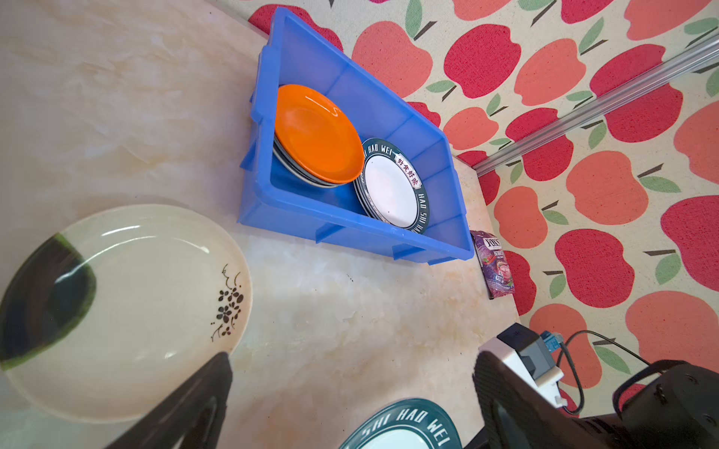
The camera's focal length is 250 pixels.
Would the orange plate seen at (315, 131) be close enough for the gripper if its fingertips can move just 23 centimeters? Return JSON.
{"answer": false}
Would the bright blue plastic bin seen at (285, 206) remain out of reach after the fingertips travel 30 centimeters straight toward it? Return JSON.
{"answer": false}
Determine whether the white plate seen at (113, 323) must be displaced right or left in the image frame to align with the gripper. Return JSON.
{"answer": "right"}
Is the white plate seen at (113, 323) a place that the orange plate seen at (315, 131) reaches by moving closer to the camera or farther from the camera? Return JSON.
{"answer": "closer"}
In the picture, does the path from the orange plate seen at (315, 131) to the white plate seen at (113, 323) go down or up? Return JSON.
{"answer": "down"}
